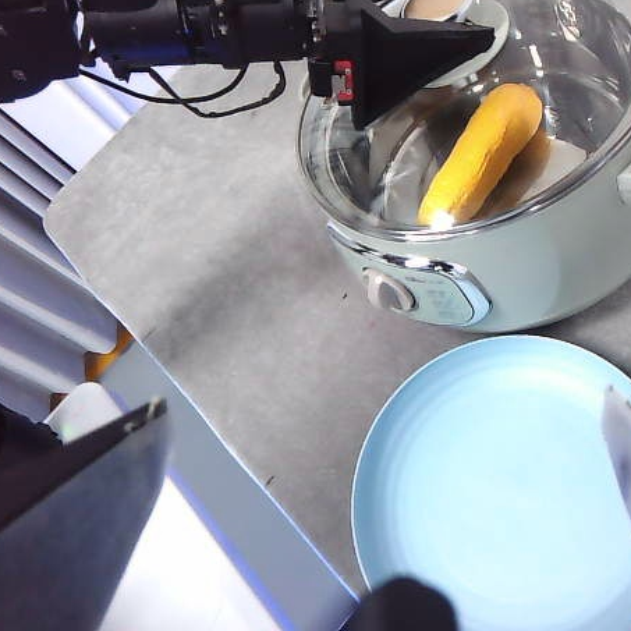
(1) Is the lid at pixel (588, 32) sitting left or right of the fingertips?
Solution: Looks like right.
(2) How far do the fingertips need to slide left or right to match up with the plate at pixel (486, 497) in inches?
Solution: 2.3 inches right.
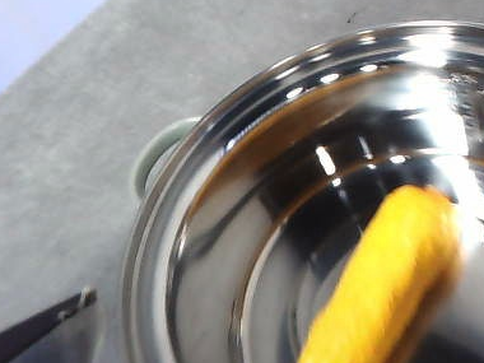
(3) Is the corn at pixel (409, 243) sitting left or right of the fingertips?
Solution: Looks like right.
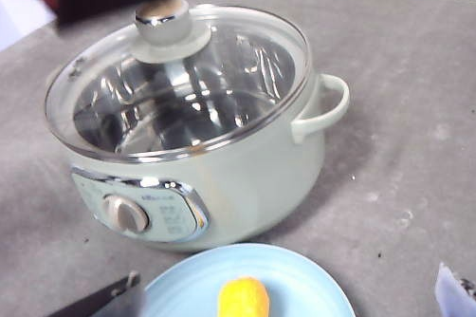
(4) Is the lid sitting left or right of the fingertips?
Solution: Looks like left.
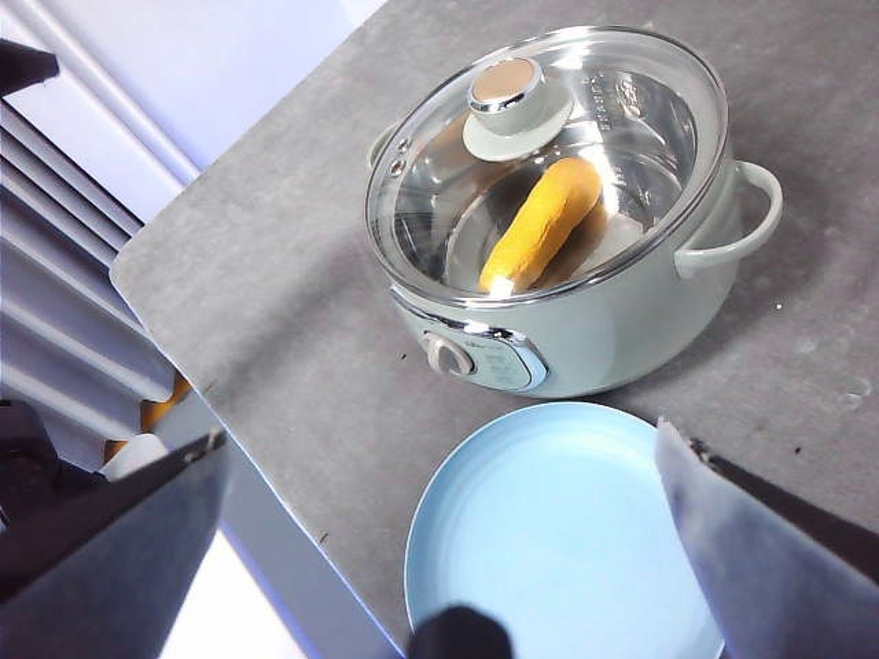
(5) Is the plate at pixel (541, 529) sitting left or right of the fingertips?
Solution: Looks like right.
